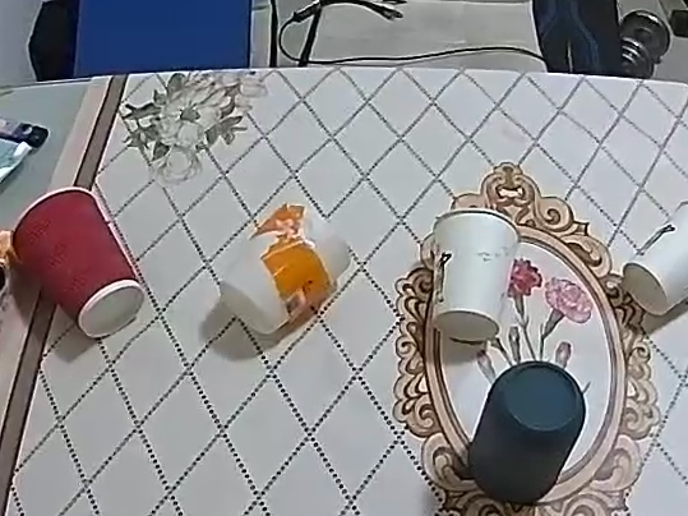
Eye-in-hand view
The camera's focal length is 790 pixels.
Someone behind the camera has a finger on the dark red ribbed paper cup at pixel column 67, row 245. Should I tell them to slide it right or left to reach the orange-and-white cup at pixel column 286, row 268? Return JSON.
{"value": "right"}

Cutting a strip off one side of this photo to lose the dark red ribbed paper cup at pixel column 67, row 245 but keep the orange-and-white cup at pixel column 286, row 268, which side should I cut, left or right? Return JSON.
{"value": "left"}

